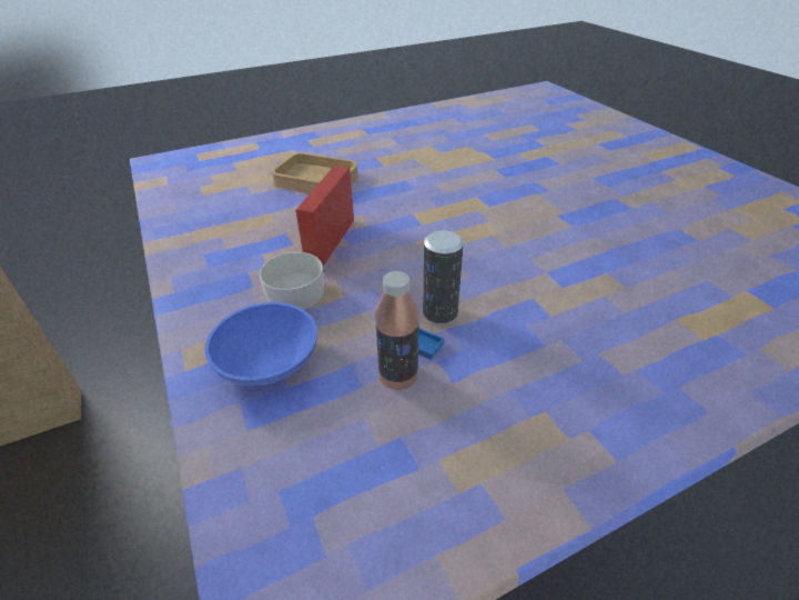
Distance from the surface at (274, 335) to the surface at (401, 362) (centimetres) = 21.1
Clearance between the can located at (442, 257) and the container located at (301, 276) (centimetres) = 16.0
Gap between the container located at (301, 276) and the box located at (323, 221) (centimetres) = 2.4
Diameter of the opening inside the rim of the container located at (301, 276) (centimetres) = 9.4
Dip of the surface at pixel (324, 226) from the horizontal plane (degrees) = 90
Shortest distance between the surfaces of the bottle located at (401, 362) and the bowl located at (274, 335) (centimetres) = 8.4
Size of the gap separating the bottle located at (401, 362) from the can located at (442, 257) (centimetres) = 8.3
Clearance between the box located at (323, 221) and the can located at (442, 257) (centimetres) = 20.1
